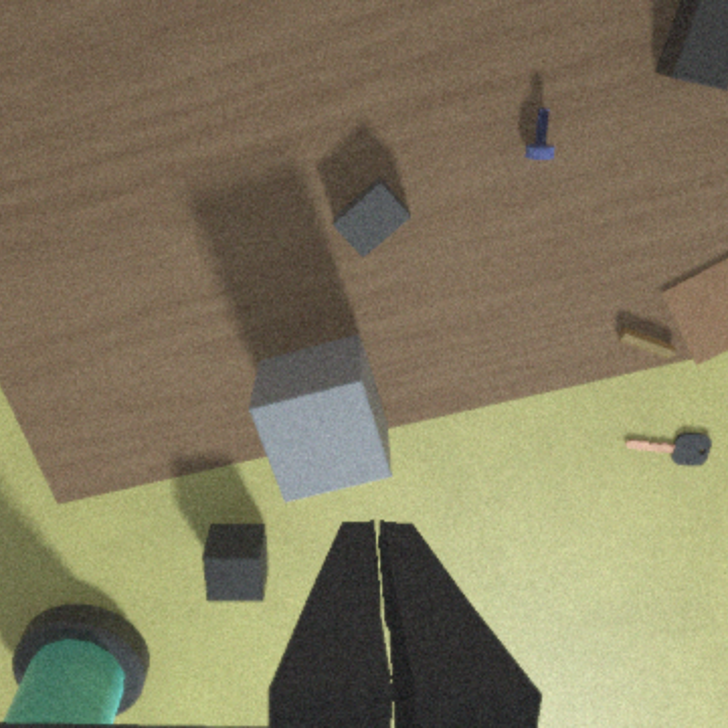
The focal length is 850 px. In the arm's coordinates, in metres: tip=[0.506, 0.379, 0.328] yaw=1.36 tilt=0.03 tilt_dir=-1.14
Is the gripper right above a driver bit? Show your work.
Driver bit: at (646, 342)
Where the gripper would land: (360, 173)
Gap right in the picture ≈ 0.162 m
Gap up in the picture ≈ -0.090 m
Picture right, in the arm's axes = (cos(yaw), sin(yaw)) = (cos(1.36), sin(1.36)) = (0.209, 0.978)
Picture up, in the arm's axes = (-sin(yaw), cos(yaw)) = (-0.978, 0.209)
Move = gap right × picture right + gap up × picture up = 0.162 × (0.209, 0.978) + (-0.090) × (-0.978, 0.209) = (0.122, 0.140) m
New position = tip + move = (0.506, 0.379) + (0.122, 0.140) = (0.628, 0.519) m
Length of the move = √(0.122² + 0.140²) = 0.186 m
Lined up (within 0.02 m)? 0.186 ≥ 0.02, so no
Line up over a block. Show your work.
Block: at (371, 217)
Where the gripper would land: (360, 173)
Gap right in the picture ≈ 0.006 m
Gap up in the picture ≈ -0.019 m
Picture right, in the arm's axes = (cos(yaw), sin(yaw)) = (cos(1.36), sin(1.36)) = (0.209, 0.978)
Picture up, in the arm's axes = (-sin(yaw), cos(yaw)) = (-0.978, 0.209)
Move = gap right × picture right + gap up × picture up = 0.006 × (0.209, 0.978) + (-0.019) × (-0.978, 0.209) = (0.020, 0.002) m
New position = tip + move = (0.506, 0.379) + (0.020, 0.002) = (0.526, 0.381) m
Length of the move = √(0.020² + 0.002²) = 0.02010 m
Lined up already (within 0.02 m)? 0.02010 ≥ 0.02, so no
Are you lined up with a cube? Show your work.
Cube: at (320, 419)
Where the gripper would land: (360, 173)
Gap right in the picture ≈ -0.018 m
Gap up in the picture ≈ -0.115 m
Picture right, in the arm's axes = (cos(yaw), sin(yaw)) = (cos(1.36), sin(1.36)) = (0.209, 0.978)
Picture up, in the arm's axes = (-sin(yaw), cos(yaw)) = (-0.978, 0.209)
Move = gap right × picture right + gap up × picture up = -0.018 × (0.209, 0.978) + (-0.115) × (-0.978, 0.209) = (0.109, -0.042) m
New position = tip + move = (0.506, 0.379) + (0.109, -0.042) = (0.615, 0.337) m
Length of the move = √(0.109² + (-0.042)²) = 0.117 m
Lined up (within 0.02 m)? 0.117 ≥ 0.02, so no
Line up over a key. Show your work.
Key: at (680, 447)
Where the gripper would land: (360, 173)
Gap right in the picture ≈ 0.196 m
Gap up in the picture ≈ -0.161 m
Picture right, in the arm's axes = (cos(yaw), sin(yaw)) = (cos(1.36), sin(1.36)) = (0.209, 0.978)
Picture up, in the arm's axes = (-sin(yaw), cos(yaw)) = (-0.978, 0.209)
Move = gap right × picture right + gap up × picture up = 0.196 × (0.209, 0.978) + (-0.161) × (-0.978, 0.209) = (0.198, 0.158) m
New position = tip + move = (0.506, 0.379) + (0.198, 0.158) = (0.704, 0.537) m
Length of the move = √(0.198² + 0.158²) = 0.253 m
Lined up already (within 0.02 m)? 0.253 ≥ 0.02, so no
